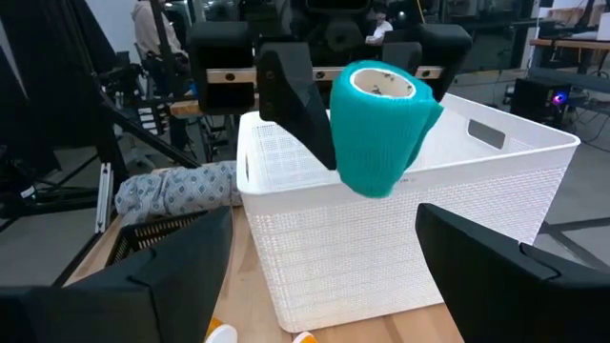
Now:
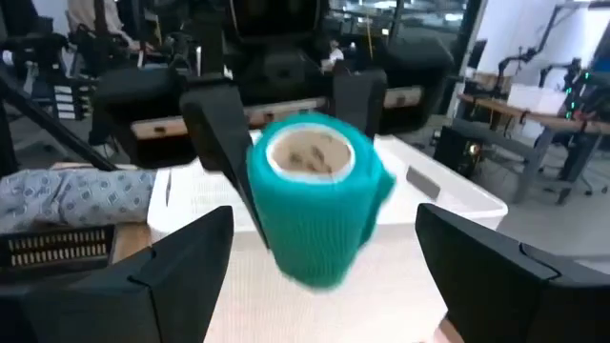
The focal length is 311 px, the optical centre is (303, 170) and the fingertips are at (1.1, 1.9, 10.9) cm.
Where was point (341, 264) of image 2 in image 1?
[398, 165]
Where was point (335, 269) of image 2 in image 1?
[393, 169]
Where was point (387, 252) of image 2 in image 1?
[451, 196]
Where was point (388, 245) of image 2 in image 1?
[449, 189]
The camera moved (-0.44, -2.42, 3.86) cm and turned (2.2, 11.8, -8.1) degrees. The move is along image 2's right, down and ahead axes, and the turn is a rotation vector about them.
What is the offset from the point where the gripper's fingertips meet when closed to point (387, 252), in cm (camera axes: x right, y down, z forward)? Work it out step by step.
Match in image 1: (451, 196)
Lens distortion: small
Without the rotation = (451, 196) rotated by (-2.2, -11.8, 8.1) degrees = (374, 221)
Shift in y = 221 - 252 = -31 px
Pixels from centre = 221 - 170 = 51 px
Depth = (focal length · move down - pixels from centre · move ahead) / shift = (311 · (-2.42) - 51 · 3.86) / (-31) = (-752.62 - 196.86) / (-31) = -949.48 / (-31) = 30.6 cm
Right of the camera = (x - centre x) · depth / focal length = (387 - 303) · 30.6 / 311 = 8.3 cm
Down from the camera = (y - centre y) · depth / focal length = (252 - 170) · 30.6 / 311 = 8.1 cm
From the fingertips = (right, down, depth) - fingertips = (8.3, 8.1, 30.6) - (1.1, 1.9, 10.9) = (7.2, 6.2, 19.7) cm
Would closing now pinch that exact spot? no
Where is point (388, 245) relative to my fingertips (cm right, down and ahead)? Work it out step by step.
Match in image 1: (449, 189)
Lens distortion: small
Without the rotation = (449, 189) rotated by (-2.2, -11.8, 8.1) degrees = (373, 214)
Shift in y = 214 - 245 = -31 px
Pixels from centre = 214 - 170 = 44 px
Depth = (focal length · move down - pixels from centre · move ahead) / shift = (311 · (-2.42) - 44 · 3.86) / (-31) = (-752.62 - 169.84) / (-31) = -922.46 / (-31) = 29.8 cm
Right of the camera = (x - centre x) · depth / focal length = (388 - 303) · 29.8 / 311 = 8.1 cm
Down from the camera = (y - centre y) · depth / focal length = (245 - 170) · 29.8 / 311 = 7.2 cm
From the fingertips = (right, down, depth) - fingertips = (8.1, 7.2, 29.8) - (1.1, 1.9, 10.9) = (7.0, 5.3, 18.9) cm
Would closing now pinch that exact spot? no
